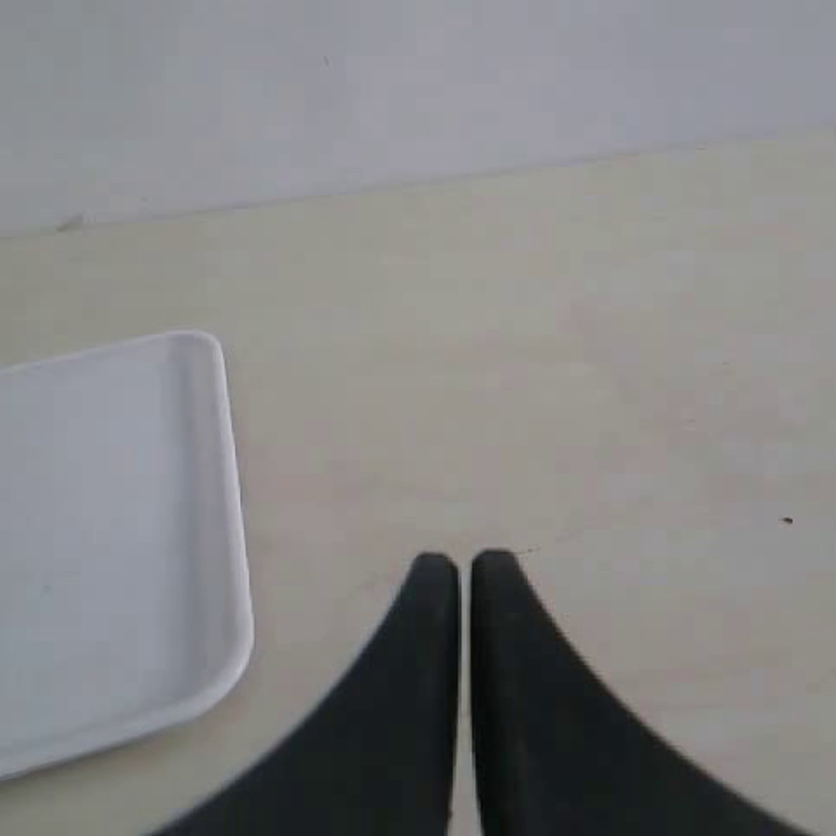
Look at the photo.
From the tips of the fingers, how far is it to the tray at pixel (74, 523)? Answer: About 0.311 meters from the tray at pixel (74, 523).
